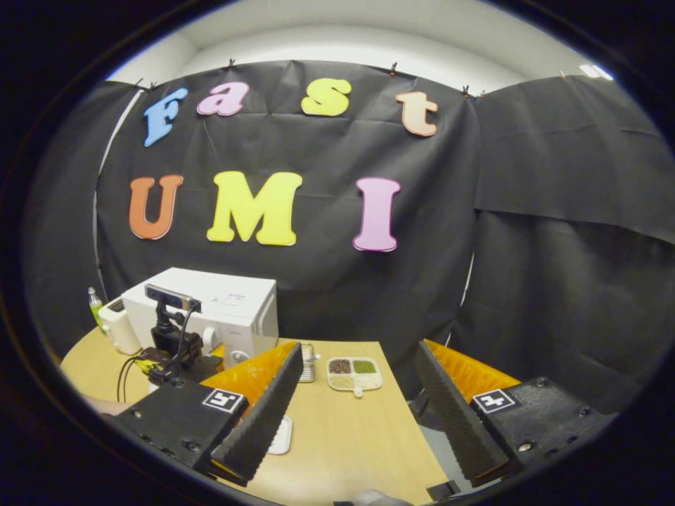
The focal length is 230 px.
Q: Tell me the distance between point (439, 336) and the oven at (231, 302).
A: 91 cm
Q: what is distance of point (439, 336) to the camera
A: 92 cm
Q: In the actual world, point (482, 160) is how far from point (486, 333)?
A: 83 cm
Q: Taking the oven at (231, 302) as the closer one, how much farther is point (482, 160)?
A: 23 cm
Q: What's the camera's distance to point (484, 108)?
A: 67 cm
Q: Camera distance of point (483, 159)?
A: 75 cm
